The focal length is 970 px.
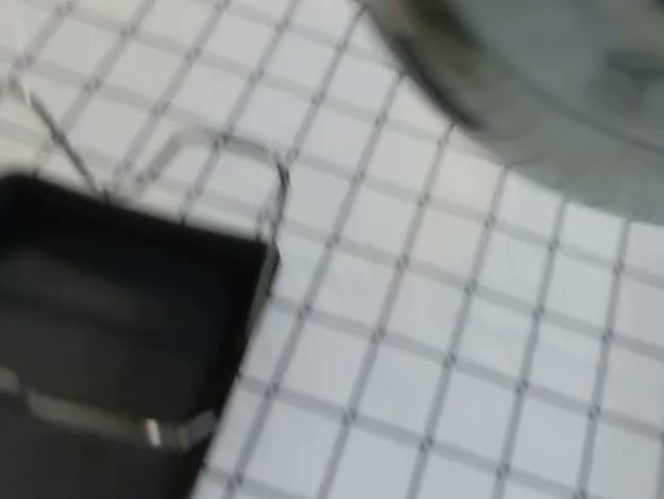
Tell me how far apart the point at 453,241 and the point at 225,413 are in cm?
16.7

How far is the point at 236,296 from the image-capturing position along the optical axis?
516mm

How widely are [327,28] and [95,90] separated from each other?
0.159m

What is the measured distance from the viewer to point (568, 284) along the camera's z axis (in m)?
0.551

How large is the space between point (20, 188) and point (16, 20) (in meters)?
0.142

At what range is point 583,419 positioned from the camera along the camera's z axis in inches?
19.86

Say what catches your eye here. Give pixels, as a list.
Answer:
- pot lid (523, 56)

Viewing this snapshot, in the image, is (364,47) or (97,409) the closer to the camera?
(97,409)

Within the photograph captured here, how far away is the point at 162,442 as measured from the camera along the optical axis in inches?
18.43

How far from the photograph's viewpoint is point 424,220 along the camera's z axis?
563 mm

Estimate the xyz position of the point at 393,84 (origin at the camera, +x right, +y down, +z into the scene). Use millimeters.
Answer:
(40, -107, 623)

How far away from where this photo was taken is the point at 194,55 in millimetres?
612

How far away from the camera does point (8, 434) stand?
46.0 cm

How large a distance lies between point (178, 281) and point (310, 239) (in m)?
0.077

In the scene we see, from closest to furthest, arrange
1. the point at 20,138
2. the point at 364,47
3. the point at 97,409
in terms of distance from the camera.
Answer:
1. the point at 97,409
2. the point at 20,138
3. the point at 364,47

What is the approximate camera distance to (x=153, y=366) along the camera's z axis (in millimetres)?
488

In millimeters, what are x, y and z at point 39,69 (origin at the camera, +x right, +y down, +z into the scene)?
(-174, -107, 588)

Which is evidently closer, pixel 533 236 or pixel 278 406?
pixel 278 406
